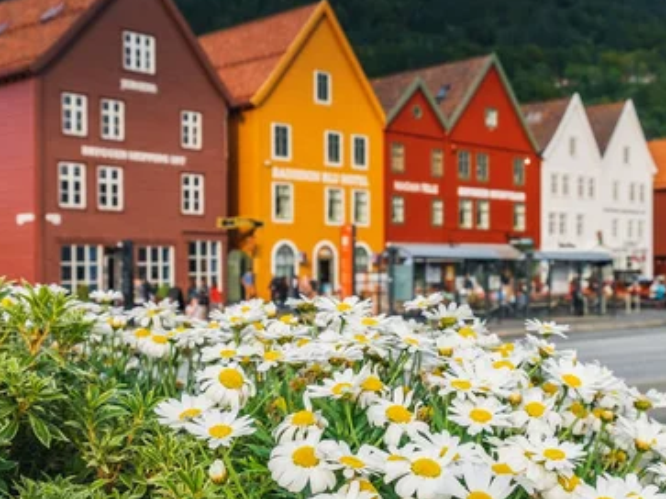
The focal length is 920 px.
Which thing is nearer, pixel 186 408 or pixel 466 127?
pixel 186 408

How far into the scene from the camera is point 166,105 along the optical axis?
127ft

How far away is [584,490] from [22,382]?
5.51 ft

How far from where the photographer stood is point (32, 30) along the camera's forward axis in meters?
37.3

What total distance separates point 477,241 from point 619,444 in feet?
160

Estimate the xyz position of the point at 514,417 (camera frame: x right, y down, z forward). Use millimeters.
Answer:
(579, 535, 2890)

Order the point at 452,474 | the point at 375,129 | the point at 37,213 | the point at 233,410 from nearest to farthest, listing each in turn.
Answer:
the point at 452,474 → the point at 233,410 → the point at 37,213 → the point at 375,129

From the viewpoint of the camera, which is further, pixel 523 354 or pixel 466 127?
pixel 466 127

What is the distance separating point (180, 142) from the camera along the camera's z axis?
3902 centimetres

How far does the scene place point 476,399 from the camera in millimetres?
3051

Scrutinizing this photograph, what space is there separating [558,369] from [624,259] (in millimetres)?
61345

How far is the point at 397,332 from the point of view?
3593mm

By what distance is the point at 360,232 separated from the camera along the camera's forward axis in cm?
4565

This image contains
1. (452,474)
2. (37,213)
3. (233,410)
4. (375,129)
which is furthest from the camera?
(375,129)

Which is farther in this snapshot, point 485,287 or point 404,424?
point 485,287

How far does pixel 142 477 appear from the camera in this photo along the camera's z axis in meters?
2.90

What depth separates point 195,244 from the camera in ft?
130

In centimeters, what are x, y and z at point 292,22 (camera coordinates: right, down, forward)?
(-191, -1078, 4432)

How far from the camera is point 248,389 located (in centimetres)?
301

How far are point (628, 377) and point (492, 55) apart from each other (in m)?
37.5

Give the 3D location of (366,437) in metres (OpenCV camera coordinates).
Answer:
(0.11, 0.62, 3.02)

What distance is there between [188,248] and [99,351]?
1386 inches

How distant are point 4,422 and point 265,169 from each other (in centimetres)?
3941
